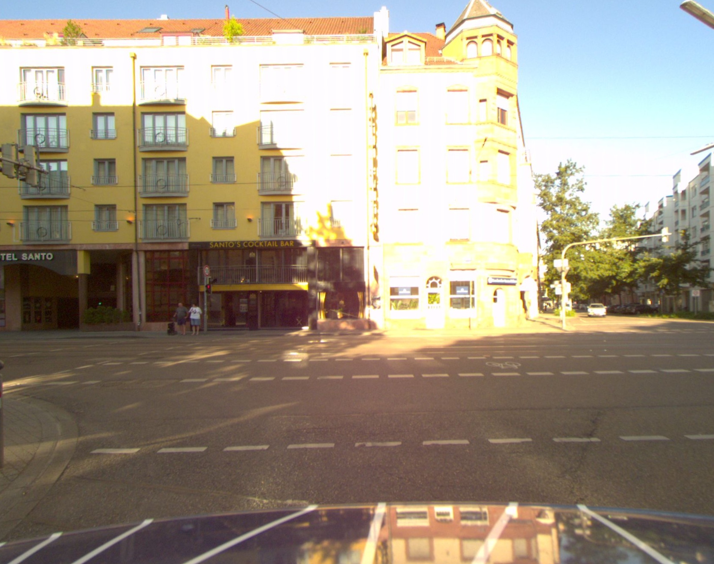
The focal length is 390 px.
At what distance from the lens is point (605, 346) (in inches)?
517

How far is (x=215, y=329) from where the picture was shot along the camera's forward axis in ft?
77.3

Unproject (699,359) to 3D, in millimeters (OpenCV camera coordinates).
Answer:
(9035, 2027, 9508)

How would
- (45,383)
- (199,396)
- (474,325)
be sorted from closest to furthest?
(199,396)
(45,383)
(474,325)

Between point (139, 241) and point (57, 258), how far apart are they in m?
5.10

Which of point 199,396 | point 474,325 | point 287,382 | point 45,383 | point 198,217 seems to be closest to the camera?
point 199,396

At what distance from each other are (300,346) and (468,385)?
9125 mm

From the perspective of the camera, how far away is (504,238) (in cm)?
2339

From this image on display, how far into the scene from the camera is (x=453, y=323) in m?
22.6

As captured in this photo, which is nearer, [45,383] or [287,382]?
[287,382]

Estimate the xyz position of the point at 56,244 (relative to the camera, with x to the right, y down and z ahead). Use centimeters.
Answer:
(-1751, -215, 2431)

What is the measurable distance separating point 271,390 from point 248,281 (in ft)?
54.8

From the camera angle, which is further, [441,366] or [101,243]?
[101,243]

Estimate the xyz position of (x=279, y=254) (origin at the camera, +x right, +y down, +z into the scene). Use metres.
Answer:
(-4.54, -1.61, 23.92)

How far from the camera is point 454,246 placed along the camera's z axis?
22833 millimetres

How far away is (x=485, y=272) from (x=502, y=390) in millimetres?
16906

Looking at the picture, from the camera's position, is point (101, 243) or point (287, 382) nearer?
point (287, 382)

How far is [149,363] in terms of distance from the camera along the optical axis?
11.3 meters

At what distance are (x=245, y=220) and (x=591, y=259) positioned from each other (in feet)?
158

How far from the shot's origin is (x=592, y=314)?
43944 millimetres

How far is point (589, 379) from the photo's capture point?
7.42 meters

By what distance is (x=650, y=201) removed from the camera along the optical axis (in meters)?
72.0

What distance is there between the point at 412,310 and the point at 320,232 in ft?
23.9
